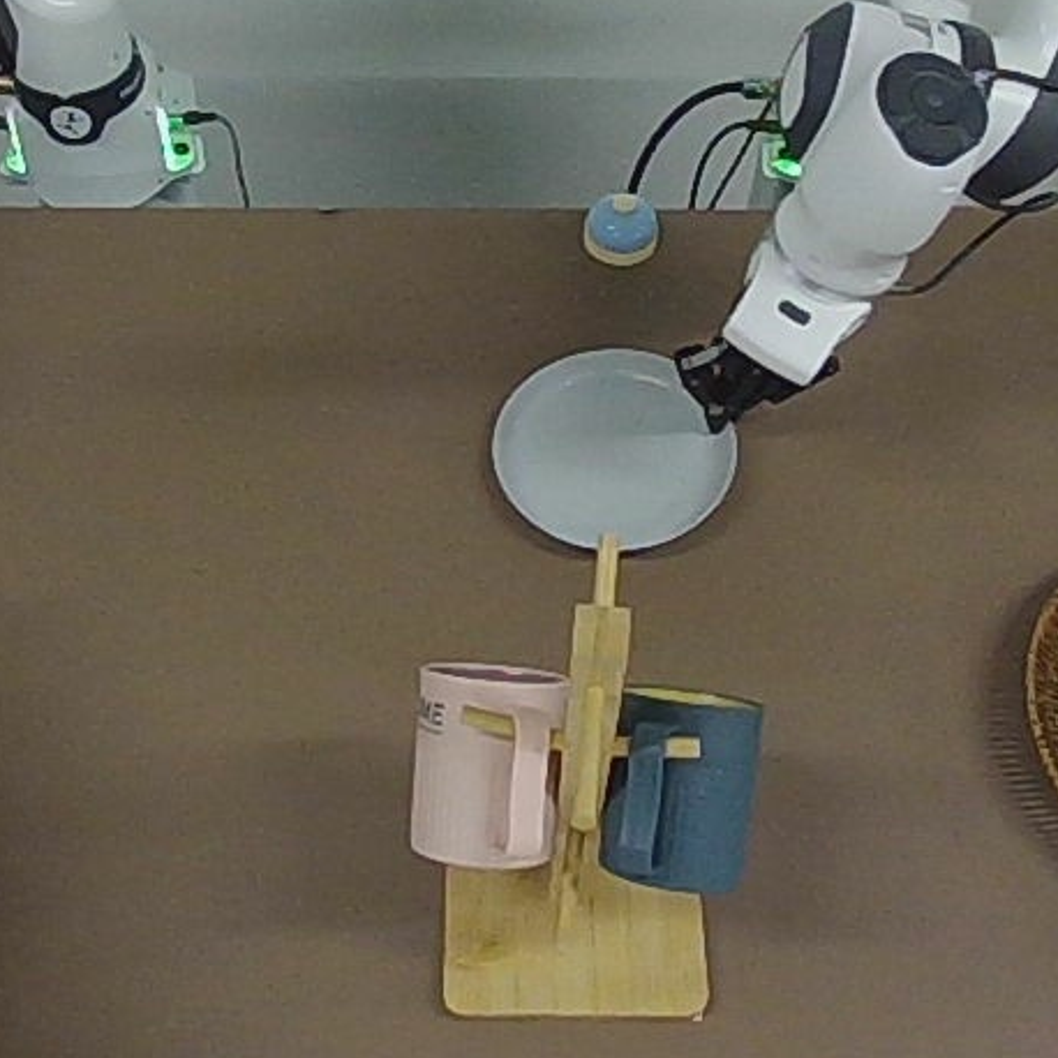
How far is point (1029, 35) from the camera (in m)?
0.885
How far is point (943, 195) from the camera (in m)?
0.813
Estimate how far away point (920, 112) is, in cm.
79.1
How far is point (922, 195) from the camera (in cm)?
80.9
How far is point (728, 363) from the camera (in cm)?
99.8
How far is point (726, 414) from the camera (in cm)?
107.2
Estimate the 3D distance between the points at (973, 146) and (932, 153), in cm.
2.6
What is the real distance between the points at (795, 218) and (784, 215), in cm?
1.7
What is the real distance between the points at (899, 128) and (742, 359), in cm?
24.3
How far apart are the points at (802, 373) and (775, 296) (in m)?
0.051
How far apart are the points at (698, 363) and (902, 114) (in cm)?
26.0
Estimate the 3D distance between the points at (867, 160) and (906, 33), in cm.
9.9
